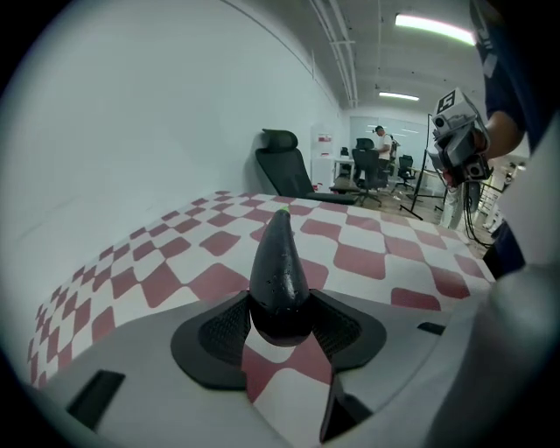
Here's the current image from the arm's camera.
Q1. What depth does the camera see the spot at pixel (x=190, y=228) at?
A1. 333 millimetres

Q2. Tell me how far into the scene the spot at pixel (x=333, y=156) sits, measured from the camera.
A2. 1729 millimetres

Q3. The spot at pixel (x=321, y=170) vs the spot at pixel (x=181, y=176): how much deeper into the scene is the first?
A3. 1250 millimetres

